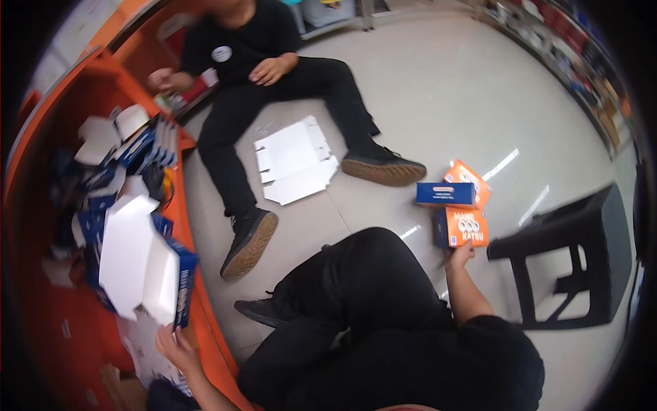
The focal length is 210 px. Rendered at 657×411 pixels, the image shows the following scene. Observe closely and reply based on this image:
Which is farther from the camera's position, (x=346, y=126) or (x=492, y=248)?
(x=346, y=126)

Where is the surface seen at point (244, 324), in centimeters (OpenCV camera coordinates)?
(-30.4, 40.1, 64.3)

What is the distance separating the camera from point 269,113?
921mm

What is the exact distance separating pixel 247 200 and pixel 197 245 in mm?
322

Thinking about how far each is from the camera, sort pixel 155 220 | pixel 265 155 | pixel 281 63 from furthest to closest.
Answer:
pixel 265 155
pixel 281 63
pixel 155 220

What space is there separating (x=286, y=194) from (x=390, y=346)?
0.58 metres

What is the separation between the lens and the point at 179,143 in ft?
2.49

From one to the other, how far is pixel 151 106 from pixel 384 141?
1605 mm

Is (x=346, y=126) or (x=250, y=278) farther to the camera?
(x=346, y=126)

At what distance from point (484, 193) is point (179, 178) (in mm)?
1122

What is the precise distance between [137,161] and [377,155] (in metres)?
0.92

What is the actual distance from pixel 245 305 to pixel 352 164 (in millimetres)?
563

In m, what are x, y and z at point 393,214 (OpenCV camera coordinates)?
(0.209, 0.004, 0.663)

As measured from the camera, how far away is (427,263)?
593 mm

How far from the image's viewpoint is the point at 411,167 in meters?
0.61

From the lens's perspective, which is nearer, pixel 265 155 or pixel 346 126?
pixel 346 126

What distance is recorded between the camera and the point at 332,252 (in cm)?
43.3

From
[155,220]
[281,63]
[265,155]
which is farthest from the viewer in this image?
[265,155]

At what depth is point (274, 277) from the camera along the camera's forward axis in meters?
0.66

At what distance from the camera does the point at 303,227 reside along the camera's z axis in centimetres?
69.8

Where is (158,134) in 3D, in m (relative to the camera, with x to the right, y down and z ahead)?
(-0.692, -0.320, 0.607)

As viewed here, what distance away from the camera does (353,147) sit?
2.375ft

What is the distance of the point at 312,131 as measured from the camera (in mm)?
825
